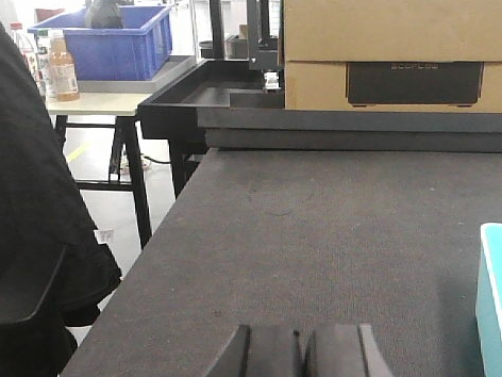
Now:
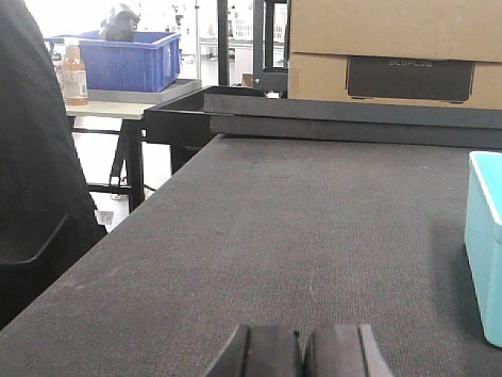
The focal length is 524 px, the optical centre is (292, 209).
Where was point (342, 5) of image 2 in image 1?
[340, 8]
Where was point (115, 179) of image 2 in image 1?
[114, 176]
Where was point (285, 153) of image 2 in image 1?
[285, 177]
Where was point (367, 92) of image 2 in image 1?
[368, 98]
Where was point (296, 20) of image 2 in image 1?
[289, 27]
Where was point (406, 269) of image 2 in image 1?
[415, 363]
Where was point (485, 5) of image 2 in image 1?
[494, 1]
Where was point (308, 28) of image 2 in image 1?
[304, 33]
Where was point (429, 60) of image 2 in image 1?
[434, 60]
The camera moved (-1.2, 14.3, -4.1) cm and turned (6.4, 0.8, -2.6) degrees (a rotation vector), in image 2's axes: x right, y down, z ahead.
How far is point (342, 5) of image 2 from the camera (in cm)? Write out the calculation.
Match in image 1: (340, 8)
Lens distortion: small
Without the rotation = (340, 8) rotated by (-6.4, -0.8, 2.6) degrees = (339, 75)
Parallax in y = 75 - 5 = 70 px
Pixels from centre = 75 - 209 = -134 px
Depth = (focal length × move down - pixels from centre × move ahead) / parallax = (524 × 14.3 - (-134) × (-4.1)) / 70 = (7493.2 - 549.4) / 70 = 6943.8 / 70 = 99.2 cm
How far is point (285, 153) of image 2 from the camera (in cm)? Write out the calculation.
Match in image 1: (285, 177)
Lens distortion: small
Without the rotation = (285, 177) rotated by (-6.4, -0.8, 2.6) degrees = (278, 235)
Parallax in y = 235 - 153 = 82 px
Pixels from centre = 235 - 209 = 26 px
Depth = (focal length × move down - pixels from centre × move ahead) / parallax = (524 × 14.3 - 26 × (-4.1)) / 82 = (7493.2 - (-106.6)) / 82 = 7599.8 / 82 = 92.7 cm
